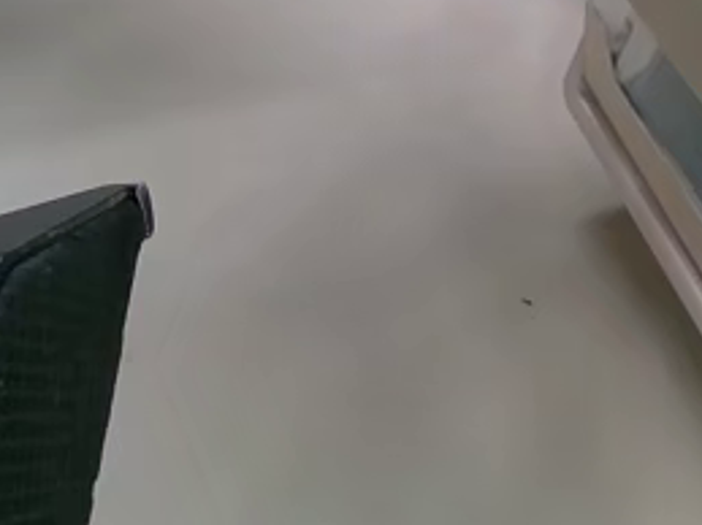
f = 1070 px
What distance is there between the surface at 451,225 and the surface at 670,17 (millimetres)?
Estimated: 191 mm.
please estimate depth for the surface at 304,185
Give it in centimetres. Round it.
About 30 cm.
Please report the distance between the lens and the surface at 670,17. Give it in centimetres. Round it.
The surface at 670,17 sits about 11 cm away.
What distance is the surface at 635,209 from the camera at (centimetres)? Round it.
The surface at 635,209 sits about 29 cm away.
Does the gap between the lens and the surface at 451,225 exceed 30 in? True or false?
false
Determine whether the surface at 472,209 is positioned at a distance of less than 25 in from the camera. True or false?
true
